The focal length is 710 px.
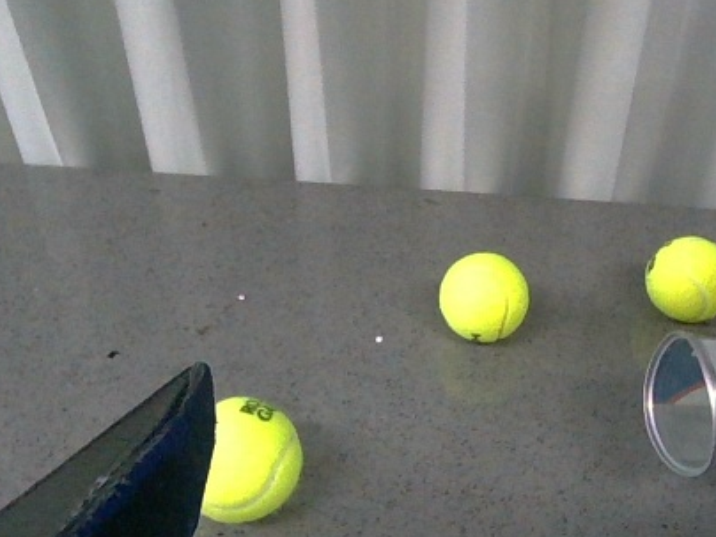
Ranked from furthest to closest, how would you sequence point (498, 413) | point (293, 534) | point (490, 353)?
point (490, 353) > point (498, 413) > point (293, 534)

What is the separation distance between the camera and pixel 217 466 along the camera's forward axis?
377 mm

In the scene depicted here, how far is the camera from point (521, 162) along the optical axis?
2.380 ft

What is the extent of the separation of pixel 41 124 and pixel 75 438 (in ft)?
1.389

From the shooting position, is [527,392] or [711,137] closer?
[527,392]

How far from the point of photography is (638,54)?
62.2 cm

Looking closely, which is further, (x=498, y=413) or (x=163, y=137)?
(x=163, y=137)

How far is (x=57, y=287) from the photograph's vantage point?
1.970 feet

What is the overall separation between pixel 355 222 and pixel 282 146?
132 millimetres

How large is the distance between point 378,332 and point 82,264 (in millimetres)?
267

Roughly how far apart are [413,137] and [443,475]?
0.391m

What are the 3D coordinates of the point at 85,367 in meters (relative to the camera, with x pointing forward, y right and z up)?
(0.518, -0.189, -0.069)

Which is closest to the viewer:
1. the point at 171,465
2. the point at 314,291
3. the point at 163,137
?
the point at 171,465

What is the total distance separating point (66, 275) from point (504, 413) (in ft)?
1.246

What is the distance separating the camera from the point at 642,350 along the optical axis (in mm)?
526

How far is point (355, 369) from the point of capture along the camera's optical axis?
20.14 inches

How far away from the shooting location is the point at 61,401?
1.607 feet

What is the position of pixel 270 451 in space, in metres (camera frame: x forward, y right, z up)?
(0.386, -0.046, -0.097)

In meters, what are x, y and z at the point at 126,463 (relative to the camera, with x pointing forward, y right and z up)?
(0.081, -0.025, -0.021)

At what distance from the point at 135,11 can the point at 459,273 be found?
0.408m

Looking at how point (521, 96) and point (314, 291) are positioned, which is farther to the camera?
point (521, 96)

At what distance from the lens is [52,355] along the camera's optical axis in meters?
0.530

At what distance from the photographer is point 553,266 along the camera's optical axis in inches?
24.60
